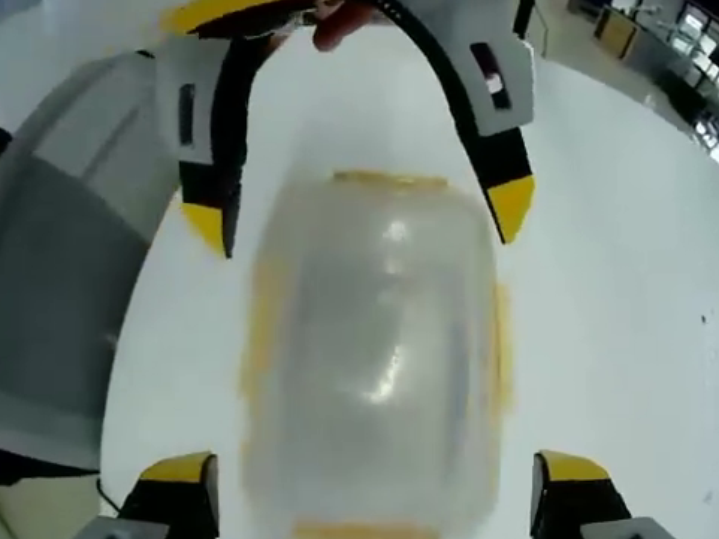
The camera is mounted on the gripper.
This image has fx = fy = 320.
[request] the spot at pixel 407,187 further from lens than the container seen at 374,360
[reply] Yes
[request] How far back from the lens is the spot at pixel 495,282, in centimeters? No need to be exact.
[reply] ~22 centimeters
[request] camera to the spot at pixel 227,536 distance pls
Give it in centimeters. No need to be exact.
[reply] ~14 centimeters
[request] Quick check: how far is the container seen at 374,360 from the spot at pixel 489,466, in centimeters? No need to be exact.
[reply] ~11 centimeters
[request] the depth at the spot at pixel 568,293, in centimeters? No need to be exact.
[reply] ~22 centimeters
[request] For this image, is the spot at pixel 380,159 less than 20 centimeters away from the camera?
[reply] No
